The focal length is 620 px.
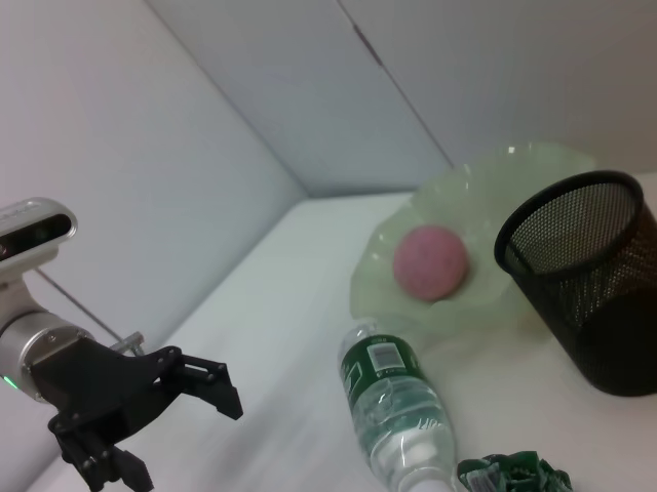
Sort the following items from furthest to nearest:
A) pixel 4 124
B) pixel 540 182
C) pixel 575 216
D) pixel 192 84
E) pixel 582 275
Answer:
pixel 192 84 > pixel 4 124 > pixel 540 182 > pixel 575 216 > pixel 582 275

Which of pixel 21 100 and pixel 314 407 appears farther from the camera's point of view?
pixel 21 100

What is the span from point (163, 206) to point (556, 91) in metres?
0.593

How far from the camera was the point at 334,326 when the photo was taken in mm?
632

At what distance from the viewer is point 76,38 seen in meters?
0.832

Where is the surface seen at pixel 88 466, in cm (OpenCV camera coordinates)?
(-15.1, 13.5, 38.5)

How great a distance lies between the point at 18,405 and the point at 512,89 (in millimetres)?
712

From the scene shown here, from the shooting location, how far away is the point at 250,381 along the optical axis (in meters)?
0.655

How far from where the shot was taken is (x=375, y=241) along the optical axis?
0.589 meters

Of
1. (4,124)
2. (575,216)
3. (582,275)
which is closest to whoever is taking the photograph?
(582,275)

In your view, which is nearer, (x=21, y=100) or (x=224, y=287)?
(x=21, y=100)

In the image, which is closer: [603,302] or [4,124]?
[603,302]

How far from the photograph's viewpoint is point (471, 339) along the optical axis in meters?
0.484

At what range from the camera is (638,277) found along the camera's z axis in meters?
0.318

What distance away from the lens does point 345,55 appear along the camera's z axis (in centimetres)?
63.6

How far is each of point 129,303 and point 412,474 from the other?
2.053 feet

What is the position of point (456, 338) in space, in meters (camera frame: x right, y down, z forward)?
(0.096, 0.073, 0.497)

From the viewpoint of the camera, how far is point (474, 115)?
57.0 centimetres

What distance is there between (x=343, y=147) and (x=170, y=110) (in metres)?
0.275

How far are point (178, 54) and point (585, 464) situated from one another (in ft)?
2.547

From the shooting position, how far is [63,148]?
826mm

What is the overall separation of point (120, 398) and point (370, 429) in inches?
6.35

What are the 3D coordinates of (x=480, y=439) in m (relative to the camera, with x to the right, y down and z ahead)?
(0.094, 0.125, 0.406)
